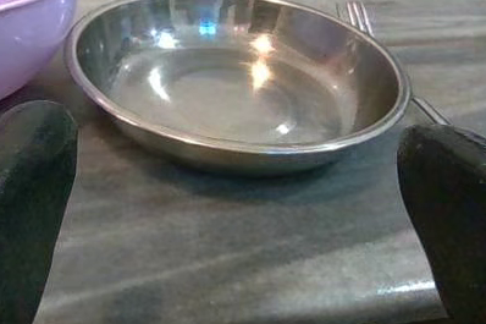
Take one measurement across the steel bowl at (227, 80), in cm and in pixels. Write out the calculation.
Actual span ≈ 14.8 cm
Edges: (66, 56), (407, 107)
Span in pixels = √((407 - 66)² + (107 - 56)²) = 345 px
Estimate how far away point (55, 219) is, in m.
0.087
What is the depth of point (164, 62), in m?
0.260
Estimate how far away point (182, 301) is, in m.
0.157
